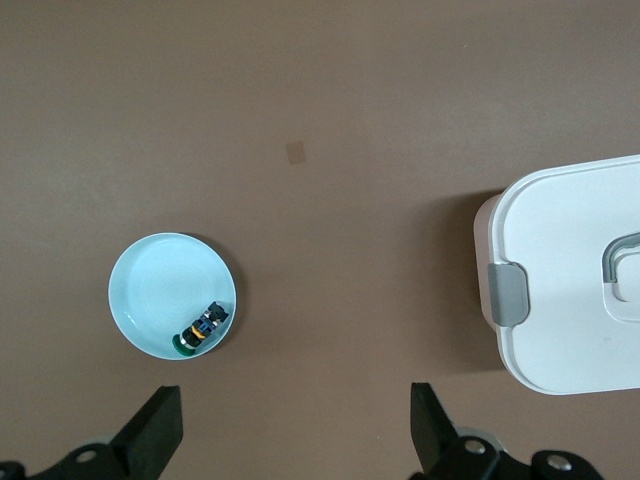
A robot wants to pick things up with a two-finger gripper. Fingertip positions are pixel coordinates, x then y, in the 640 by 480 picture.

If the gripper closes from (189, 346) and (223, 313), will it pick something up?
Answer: No

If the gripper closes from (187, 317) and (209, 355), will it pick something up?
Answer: Yes

